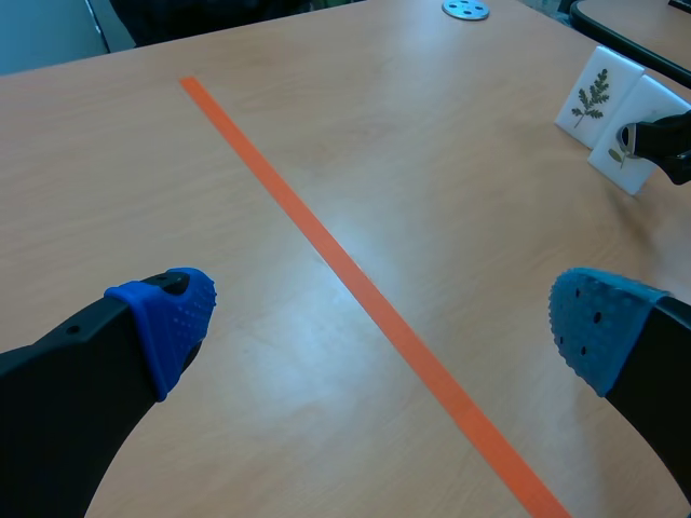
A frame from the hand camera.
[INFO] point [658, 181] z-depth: 42.9 cm
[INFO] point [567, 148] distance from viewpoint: 45.0 cm
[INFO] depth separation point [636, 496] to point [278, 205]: 11.4 cm
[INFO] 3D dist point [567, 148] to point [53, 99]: 53.9 cm
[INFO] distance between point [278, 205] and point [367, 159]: 10.4 cm
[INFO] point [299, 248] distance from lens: 34.5 cm
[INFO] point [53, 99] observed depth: 43.2 cm
